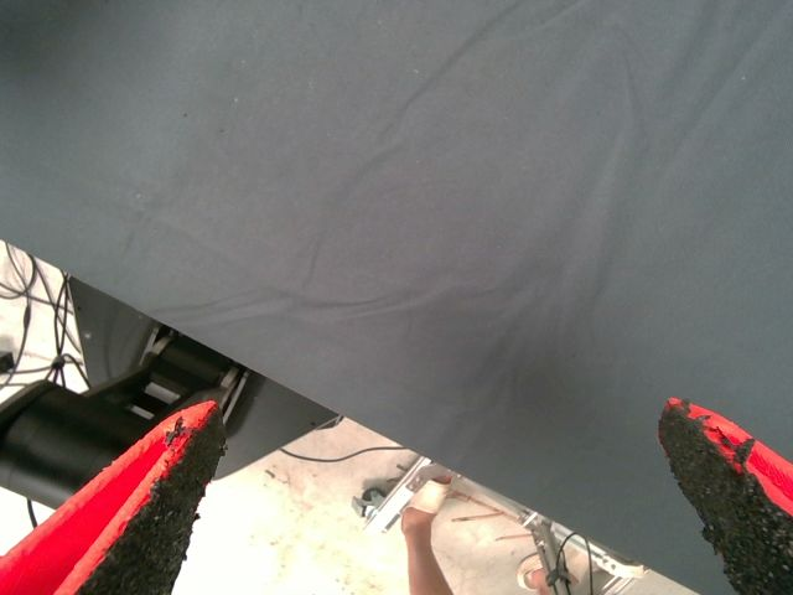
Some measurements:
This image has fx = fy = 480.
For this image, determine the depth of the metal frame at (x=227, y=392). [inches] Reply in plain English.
The image puts the metal frame at (x=227, y=392) at a depth of 34.8 in.
